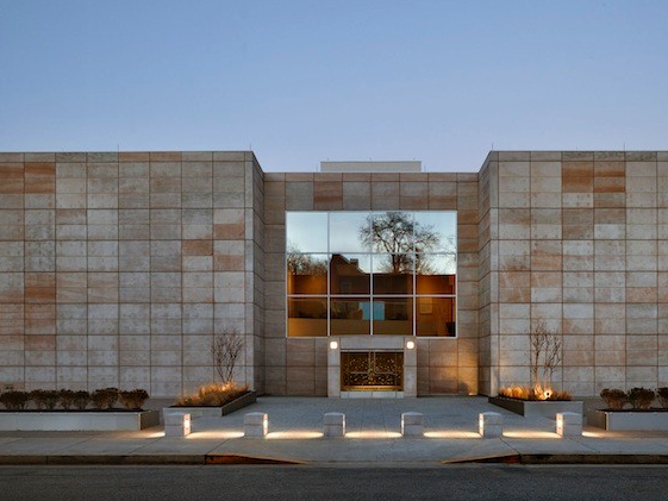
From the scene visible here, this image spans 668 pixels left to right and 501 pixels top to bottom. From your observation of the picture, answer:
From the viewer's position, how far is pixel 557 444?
18.3 meters

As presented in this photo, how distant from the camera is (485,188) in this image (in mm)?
37723

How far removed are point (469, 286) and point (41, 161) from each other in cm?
2195

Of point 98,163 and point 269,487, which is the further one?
point 98,163

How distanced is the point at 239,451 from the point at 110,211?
22.5 metres

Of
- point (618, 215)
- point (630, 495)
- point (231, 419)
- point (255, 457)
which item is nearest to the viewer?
point (630, 495)

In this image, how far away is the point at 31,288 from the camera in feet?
123

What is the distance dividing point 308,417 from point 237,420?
2667 millimetres

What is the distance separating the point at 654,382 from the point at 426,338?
11.2 meters

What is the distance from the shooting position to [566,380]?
35163 mm

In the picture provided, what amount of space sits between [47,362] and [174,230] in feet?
28.4

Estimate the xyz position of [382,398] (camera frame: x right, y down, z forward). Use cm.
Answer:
(240, 725, 3732)

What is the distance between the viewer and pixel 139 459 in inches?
674

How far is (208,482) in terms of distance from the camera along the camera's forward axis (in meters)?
14.3

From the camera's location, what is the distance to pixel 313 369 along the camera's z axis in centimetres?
3922

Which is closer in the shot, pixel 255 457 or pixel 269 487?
pixel 269 487

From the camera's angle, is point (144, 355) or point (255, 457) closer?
point (255, 457)

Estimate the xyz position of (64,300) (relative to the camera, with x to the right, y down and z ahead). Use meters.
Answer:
(-12.79, 2.39, 37.30)

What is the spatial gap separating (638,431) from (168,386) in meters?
22.8

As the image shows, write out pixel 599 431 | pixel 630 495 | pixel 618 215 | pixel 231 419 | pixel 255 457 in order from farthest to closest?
pixel 618 215 → pixel 231 419 → pixel 599 431 → pixel 255 457 → pixel 630 495

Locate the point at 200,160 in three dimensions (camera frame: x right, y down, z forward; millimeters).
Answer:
(-6335, -4317, 36934)

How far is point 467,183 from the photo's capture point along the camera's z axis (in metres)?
39.5

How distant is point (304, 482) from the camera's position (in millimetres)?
14185
